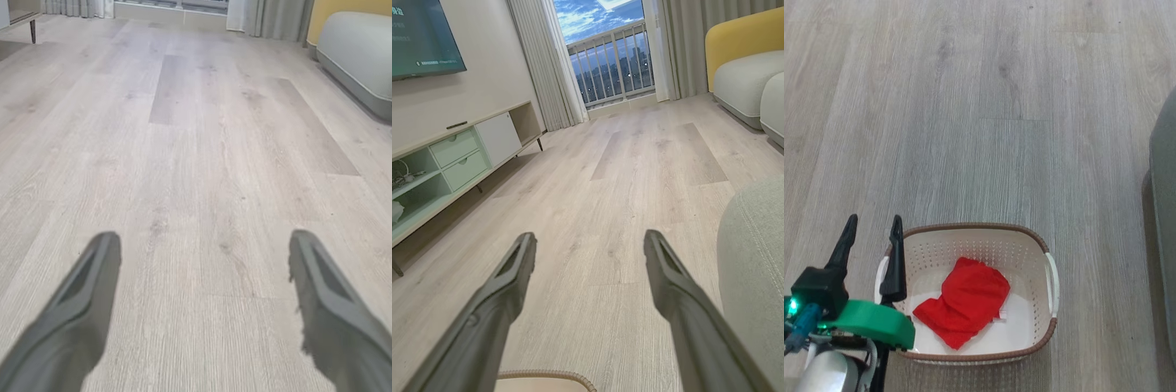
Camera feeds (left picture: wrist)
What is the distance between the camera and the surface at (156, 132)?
1.511 m.
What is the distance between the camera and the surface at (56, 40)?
2.567 m.
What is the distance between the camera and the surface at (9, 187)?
1.109 m.
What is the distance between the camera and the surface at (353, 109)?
1.950 m.
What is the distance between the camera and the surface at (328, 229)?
1.072 m.
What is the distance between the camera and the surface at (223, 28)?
3.487 m.
